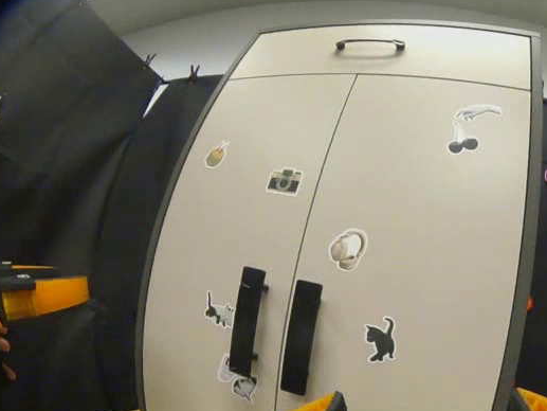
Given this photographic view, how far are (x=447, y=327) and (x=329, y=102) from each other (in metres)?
0.393

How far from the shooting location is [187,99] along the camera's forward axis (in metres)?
1.392

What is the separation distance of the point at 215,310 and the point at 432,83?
479mm

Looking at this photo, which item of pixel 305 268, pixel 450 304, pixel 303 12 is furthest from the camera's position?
pixel 303 12

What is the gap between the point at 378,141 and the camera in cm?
42.9

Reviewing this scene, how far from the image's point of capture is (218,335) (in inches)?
17.13

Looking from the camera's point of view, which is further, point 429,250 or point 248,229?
point 248,229

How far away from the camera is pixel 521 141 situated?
0.336 metres

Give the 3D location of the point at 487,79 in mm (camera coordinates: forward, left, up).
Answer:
(397, -289, 225)

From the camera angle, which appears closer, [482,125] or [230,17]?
[482,125]

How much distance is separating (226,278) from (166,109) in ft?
3.816

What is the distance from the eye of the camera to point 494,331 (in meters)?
0.277

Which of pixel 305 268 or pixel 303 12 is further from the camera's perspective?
pixel 303 12

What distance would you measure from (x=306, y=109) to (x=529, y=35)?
424 mm

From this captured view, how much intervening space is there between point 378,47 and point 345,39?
6.8 cm

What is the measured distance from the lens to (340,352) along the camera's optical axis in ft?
1.159

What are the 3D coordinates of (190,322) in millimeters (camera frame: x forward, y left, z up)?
(463, 135, -180)

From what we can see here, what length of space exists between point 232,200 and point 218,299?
0.156 m

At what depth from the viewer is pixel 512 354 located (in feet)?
0.844

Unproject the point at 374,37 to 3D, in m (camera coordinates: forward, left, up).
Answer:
(0.538, -0.146, 0.353)

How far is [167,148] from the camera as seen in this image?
50.65 inches

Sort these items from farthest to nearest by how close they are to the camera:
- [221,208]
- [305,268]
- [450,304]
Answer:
[221,208] → [305,268] → [450,304]

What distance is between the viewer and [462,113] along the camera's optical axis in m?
0.390
